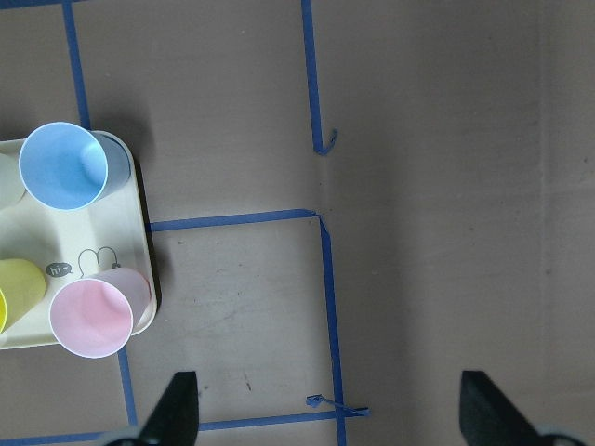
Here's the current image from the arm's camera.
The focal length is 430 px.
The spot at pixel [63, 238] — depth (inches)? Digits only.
18.3
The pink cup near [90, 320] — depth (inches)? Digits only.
17.1
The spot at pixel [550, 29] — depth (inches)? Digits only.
17.4
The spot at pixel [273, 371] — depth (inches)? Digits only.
19.4
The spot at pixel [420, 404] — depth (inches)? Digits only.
19.8
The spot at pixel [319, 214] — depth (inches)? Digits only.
18.4
